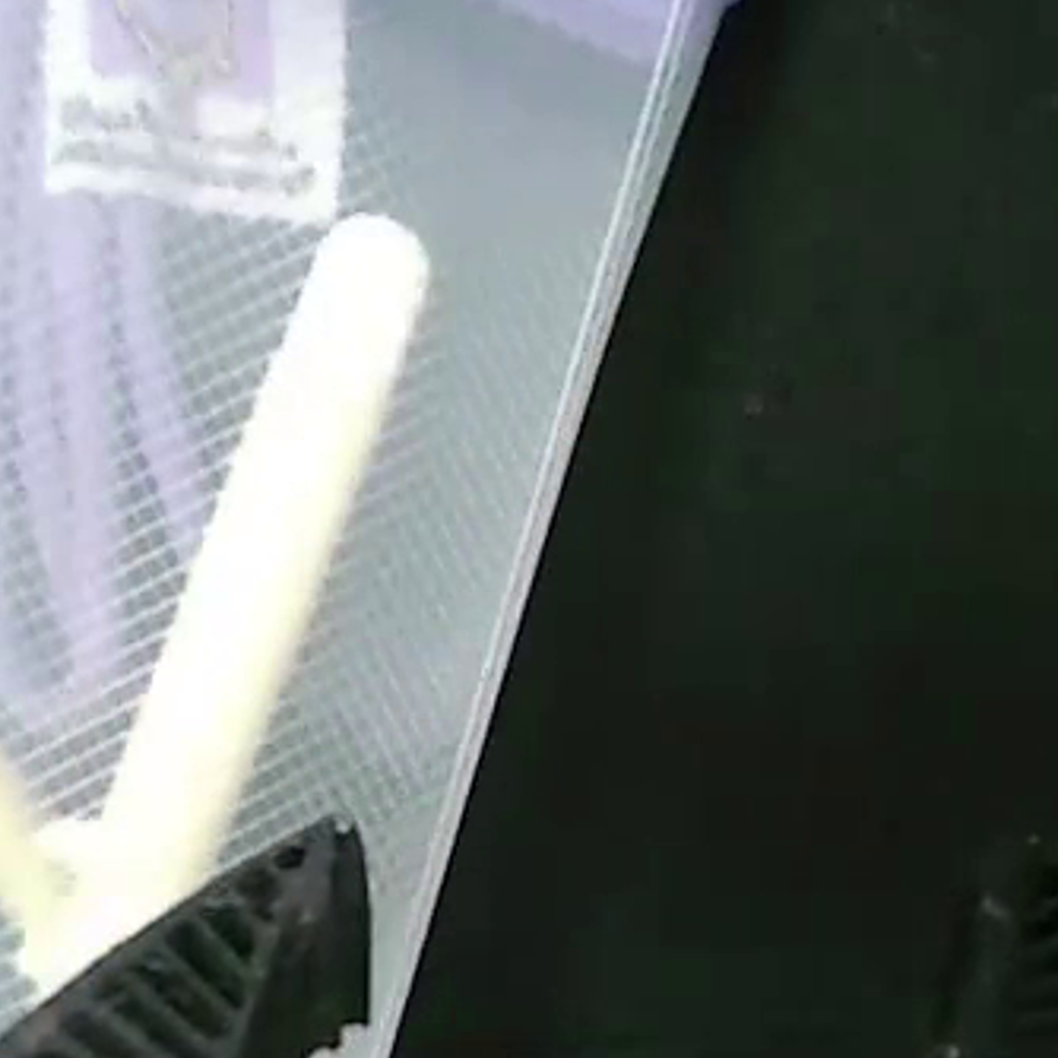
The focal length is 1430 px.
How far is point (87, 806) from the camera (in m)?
0.15
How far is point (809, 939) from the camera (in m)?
0.16
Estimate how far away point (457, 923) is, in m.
0.16
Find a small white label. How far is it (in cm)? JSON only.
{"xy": [191, 42], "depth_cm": 14.3}
